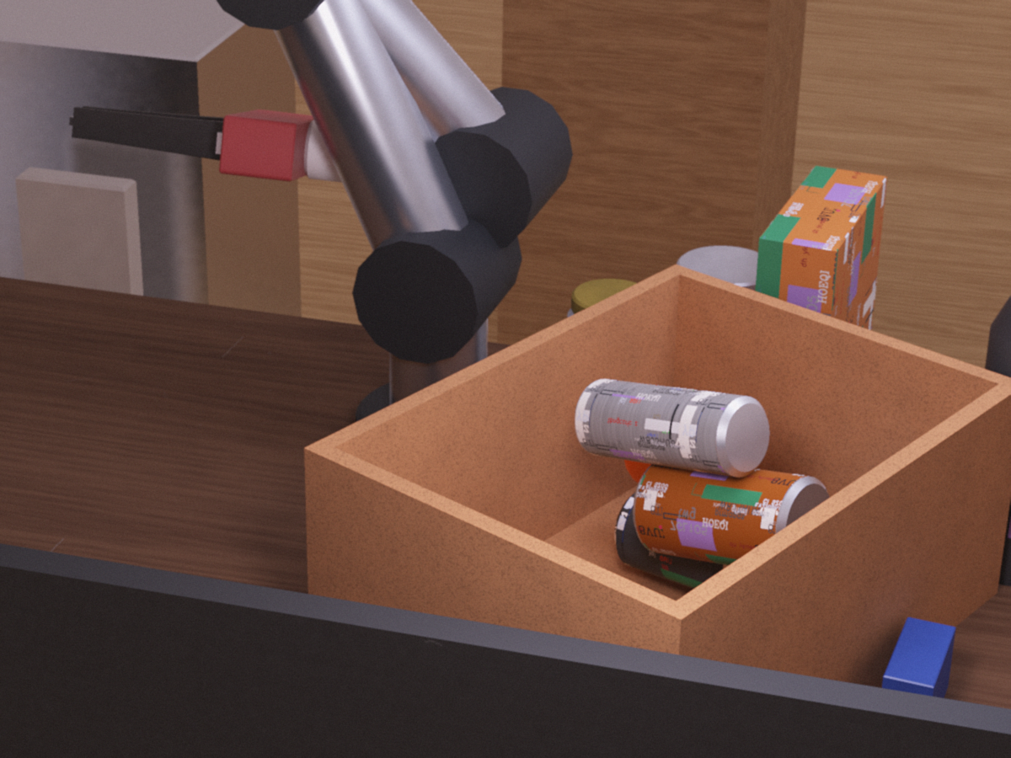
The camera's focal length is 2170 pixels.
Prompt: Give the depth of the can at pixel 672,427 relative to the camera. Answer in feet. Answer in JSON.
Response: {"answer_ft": 4.6}

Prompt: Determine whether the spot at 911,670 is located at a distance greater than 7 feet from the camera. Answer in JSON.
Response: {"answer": false}

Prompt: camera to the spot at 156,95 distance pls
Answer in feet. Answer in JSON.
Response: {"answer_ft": 8.9}

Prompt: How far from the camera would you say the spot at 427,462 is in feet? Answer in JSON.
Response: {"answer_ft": 4.8}

